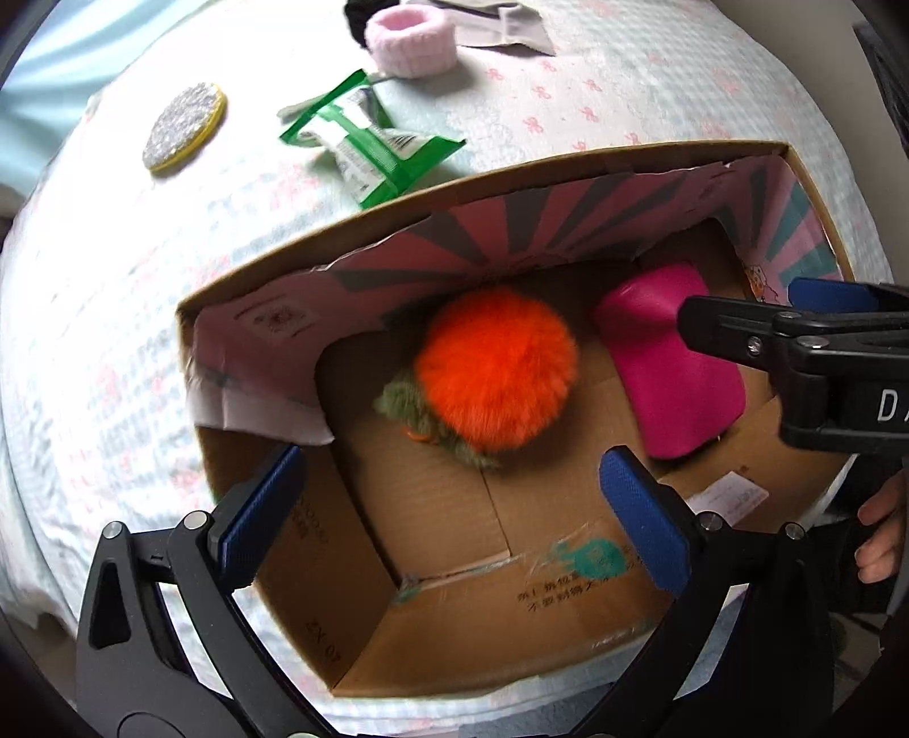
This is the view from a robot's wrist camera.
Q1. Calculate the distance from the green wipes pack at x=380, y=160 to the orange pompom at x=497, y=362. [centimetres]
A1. ~13 centimetres

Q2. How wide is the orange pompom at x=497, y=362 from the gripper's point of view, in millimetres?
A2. ~65 millimetres

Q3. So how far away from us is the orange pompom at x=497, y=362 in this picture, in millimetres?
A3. ~134 millimetres

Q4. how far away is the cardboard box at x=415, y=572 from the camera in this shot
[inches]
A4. ~7 inches

